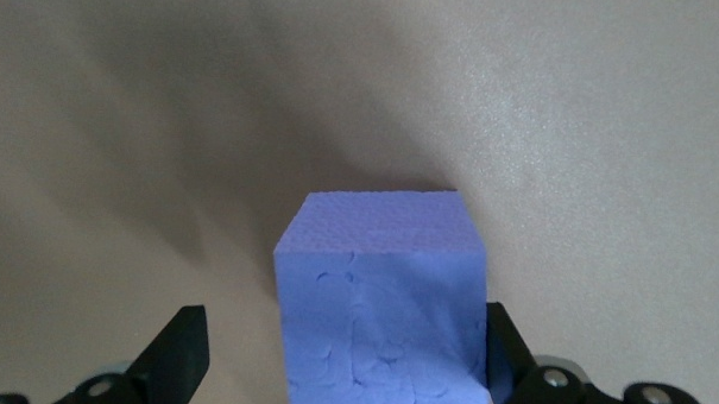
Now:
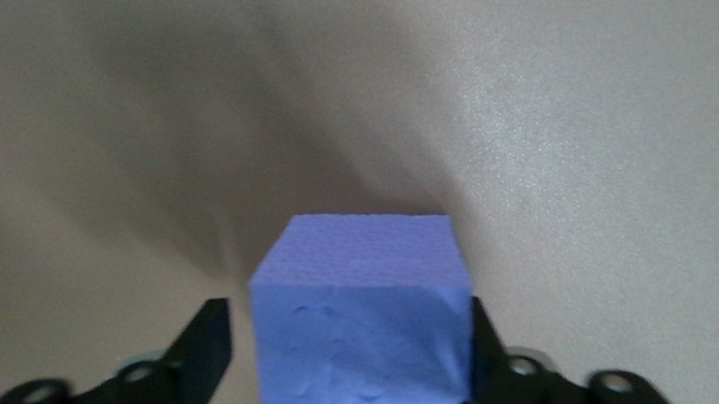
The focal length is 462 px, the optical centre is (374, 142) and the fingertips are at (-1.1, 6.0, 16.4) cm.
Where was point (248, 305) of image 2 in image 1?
[270, 275]
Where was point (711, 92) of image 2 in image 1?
[710, 69]
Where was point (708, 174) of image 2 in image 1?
[707, 149]
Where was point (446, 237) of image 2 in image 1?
[458, 209]
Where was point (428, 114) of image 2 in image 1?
[436, 93]
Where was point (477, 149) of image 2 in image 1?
[483, 126]
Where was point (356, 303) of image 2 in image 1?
[376, 268]
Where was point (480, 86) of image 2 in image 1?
[486, 65]
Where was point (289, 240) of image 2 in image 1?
[307, 214]
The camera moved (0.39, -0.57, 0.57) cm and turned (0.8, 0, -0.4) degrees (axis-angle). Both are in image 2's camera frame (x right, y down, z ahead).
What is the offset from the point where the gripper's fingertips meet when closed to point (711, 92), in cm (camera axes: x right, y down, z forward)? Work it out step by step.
In image 1: (710, 69)
Lens distortion: small
Without the rotation = (710, 69) rotated by (-0.8, 0, 0.4) degrees = (710, 78)
Shift in y = 78 - 92 = -14 px
Pixels from centre = 78 - 142 = -64 px
Depth = (focal length * move down - pixels from centre * move ahead) / shift = (462 * (-0.57) - (-64) * 0.57) / (-14) = (-263.34 - (-36.48)) / (-14) = -226.86 / (-14) = 16.2 cm
Right of the camera: about 12.0 cm
Down from the camera: about -1.8 cm
Offset = (right, down, depth) - fingertips = (12.0, -1.8, 16.2) - (-1.1, 6.0, 16.4) = (13.1, -7.8, -0.2) cm
Between the fingers? no
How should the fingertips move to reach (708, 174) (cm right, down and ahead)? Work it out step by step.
In image 1: (707, 149)
Lens distortion: small
Without the rotation = (707, 149) rotated by (-0.8, 0, 0.4) degrees = (707, 158)
Shift in y = 158 - 174 = -16 px
Pixels from centre = 158 - 142 = 16 px
Depth = (focal length * move down - pixels from centre * move ahead) / shift = (462 * (-0.57) - 16 * 0.57) / (-16) = (-263.34 - 9.12) / (-16) = -272.46 / (-16) = 17.0 cm
Right of the camera: about 12.5 cm
Down from the camera: about 1.2 cm
Offset = (right, down, depth) - fingertips = (12.5, 1.2, 17.0) - (-1.1, 6.0, 16.4) = (13.6, -4.8, 0.6) cm
Between the fingers? no
